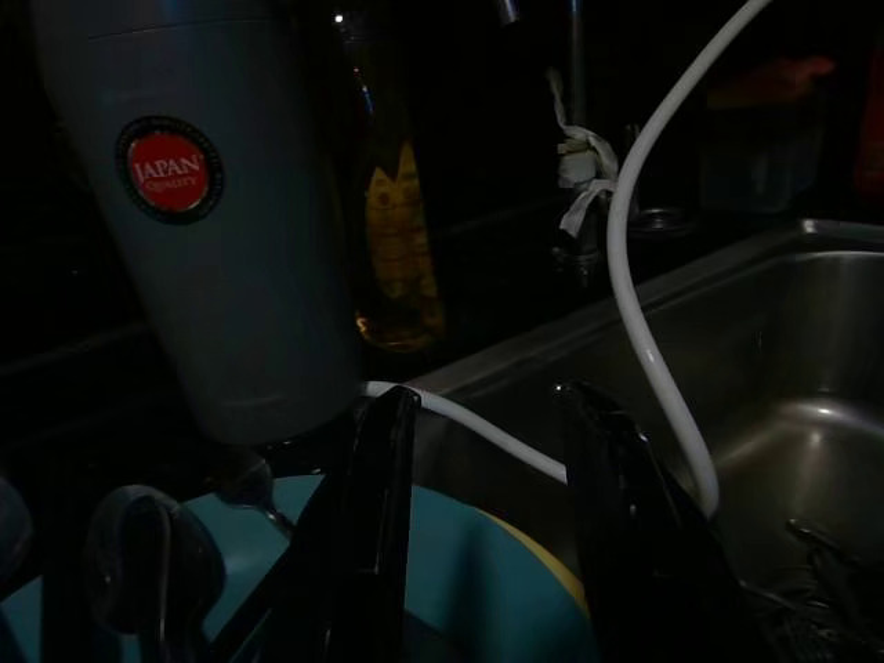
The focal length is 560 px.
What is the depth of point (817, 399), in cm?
59.8
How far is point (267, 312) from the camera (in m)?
0.299
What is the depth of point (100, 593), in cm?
20.1
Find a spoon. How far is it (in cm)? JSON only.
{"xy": [137, 565], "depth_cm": 20.8}
